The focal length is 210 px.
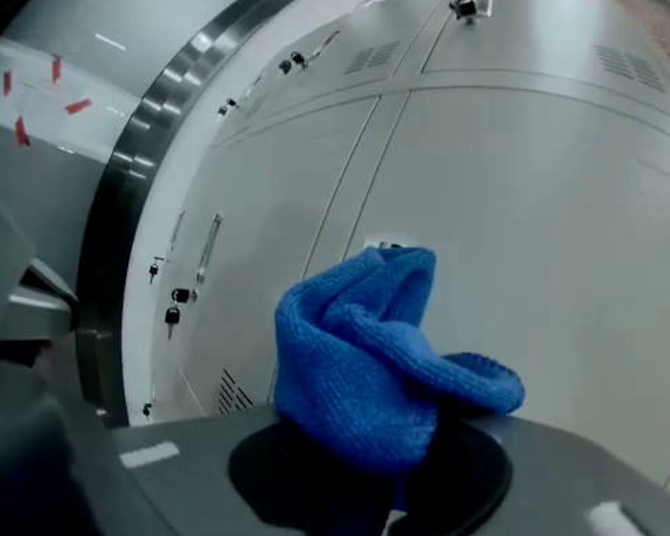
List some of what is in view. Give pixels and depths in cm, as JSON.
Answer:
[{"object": "blue cloth", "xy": [375, 346], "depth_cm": 6.2}]

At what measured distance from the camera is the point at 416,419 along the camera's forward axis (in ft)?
0.18

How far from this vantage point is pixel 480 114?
10.5 cm

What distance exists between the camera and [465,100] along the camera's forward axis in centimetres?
11.4

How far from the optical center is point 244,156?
318 millimetres

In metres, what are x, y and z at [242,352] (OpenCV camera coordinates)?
(-0.095, 0.082, 0.195)

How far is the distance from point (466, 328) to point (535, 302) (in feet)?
0.12

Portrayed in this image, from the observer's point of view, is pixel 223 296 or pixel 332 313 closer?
pixel 332 313

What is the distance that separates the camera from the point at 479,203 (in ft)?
0.31

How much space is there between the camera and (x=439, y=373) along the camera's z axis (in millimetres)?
55

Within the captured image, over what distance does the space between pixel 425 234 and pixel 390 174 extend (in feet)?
0.18

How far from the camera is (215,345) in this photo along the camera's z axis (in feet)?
0.77

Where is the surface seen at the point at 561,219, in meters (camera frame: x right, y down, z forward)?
(0.113, -0.028, 0.066)

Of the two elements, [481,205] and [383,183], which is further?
[383,183]

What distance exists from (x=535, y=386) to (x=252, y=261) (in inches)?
9.58

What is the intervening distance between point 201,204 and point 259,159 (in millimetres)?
207

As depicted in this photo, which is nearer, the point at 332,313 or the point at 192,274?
the point at 332,313

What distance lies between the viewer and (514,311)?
0.242 feet
